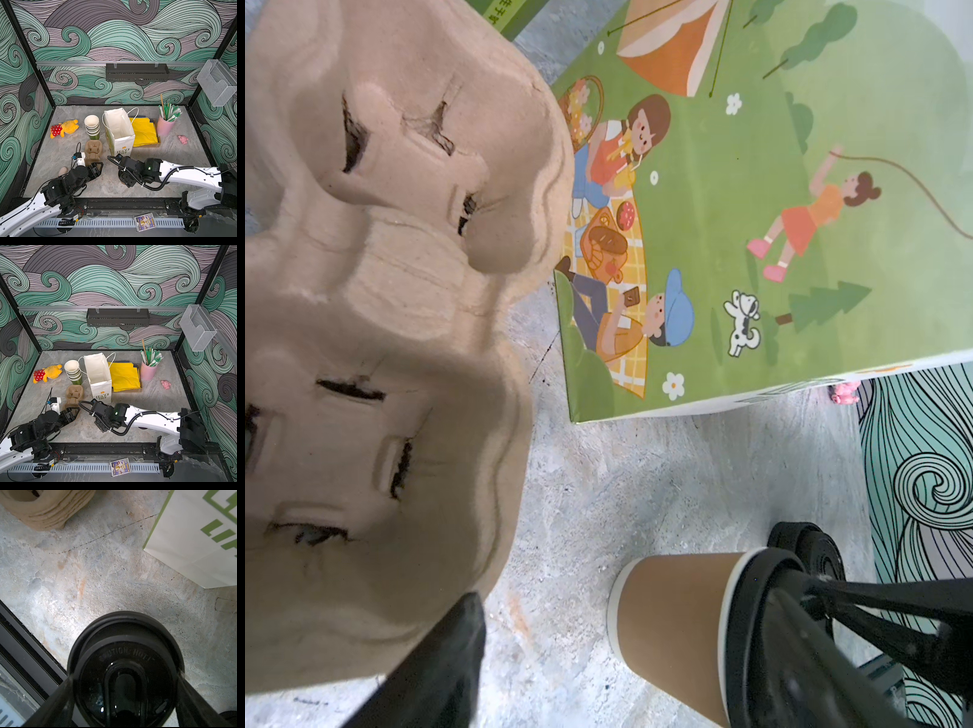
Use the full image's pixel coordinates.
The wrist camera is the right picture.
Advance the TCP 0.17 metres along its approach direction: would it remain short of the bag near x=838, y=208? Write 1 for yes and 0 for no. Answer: 0
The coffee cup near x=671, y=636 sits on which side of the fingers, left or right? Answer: Right.
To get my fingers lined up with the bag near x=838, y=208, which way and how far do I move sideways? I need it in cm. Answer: Right: 8.4 centimetres.
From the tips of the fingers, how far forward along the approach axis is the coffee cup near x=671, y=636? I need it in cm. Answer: 7.1 centimetres.
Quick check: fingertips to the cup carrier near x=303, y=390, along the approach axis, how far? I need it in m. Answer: 0.062 metres.
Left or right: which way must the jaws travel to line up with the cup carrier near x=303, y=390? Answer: Left.
